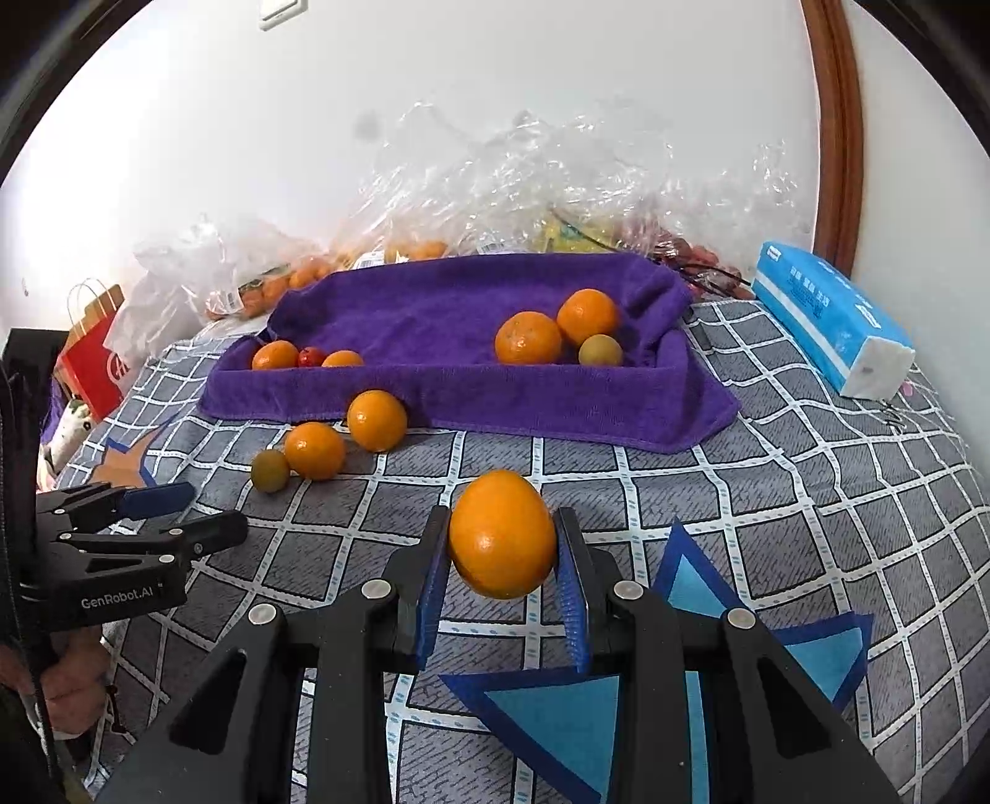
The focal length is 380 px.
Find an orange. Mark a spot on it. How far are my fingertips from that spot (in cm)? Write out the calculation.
Where the fingertips would meet: pixel (505, 526), depth ≈ 12.9 cm
Orange: pixel (503, 540), depth ≈ 9.7 cm
Ahead = object depth − fingertip depth = 9.7 − 12.9 = -3.2 cm
Right of the fingertips ≈ -0.1 cm
Down from the fingertips ≈ -0.5 cm
Distance = √(ahead² + right² + down²) = √((-3.2)² + (-0.1)² + (-0.5)²) = 3.2 cm
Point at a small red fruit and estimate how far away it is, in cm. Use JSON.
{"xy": [310, 355], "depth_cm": 26.6}
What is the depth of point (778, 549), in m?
0.125
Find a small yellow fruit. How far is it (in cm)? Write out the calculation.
Pixel: (599, 350)
Opposite edges: (579, 350), (622, 350)
Apparent size = 622 − 579 = 43 px
Real size ≈ 2.7 cm
Distance = focal length × real size ÷ apparent size = 380 × 2.7 ÷ 43 = 23.9 cm
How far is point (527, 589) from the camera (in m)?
0.098
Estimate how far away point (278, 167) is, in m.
0.413
